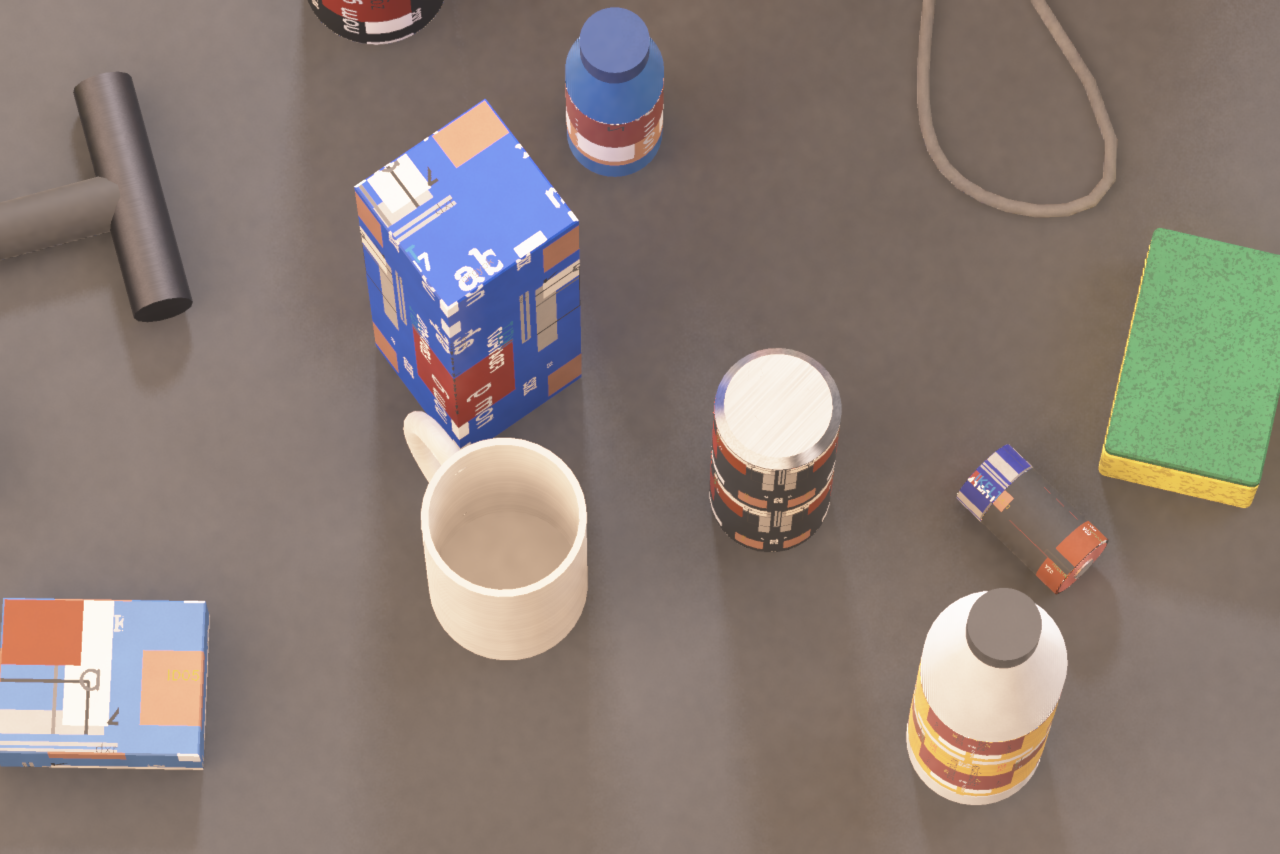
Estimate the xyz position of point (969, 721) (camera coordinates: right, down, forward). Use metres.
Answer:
(0.134, 0.120, 2.224)

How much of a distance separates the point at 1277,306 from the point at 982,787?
0.252 meters

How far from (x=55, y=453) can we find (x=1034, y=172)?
1.486ft

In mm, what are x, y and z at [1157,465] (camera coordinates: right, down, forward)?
(224, 17, 2362)

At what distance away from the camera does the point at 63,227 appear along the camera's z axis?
94.66 inches

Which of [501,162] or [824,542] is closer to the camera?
[501,162]

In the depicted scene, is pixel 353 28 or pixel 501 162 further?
pixel 353 28

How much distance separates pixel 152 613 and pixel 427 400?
0.152 metres

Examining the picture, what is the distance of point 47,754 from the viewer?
233.2 cm

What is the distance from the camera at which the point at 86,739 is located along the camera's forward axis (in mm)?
2331

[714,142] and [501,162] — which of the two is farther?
[714,142]

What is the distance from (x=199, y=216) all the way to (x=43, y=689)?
23.3 centimetres

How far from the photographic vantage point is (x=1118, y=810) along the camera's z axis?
235.1 cm

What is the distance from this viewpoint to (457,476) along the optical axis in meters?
2.309

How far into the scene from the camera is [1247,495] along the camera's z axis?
237.1cm

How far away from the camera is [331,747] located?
2358mm

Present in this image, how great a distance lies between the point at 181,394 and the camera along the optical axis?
7.889 ft
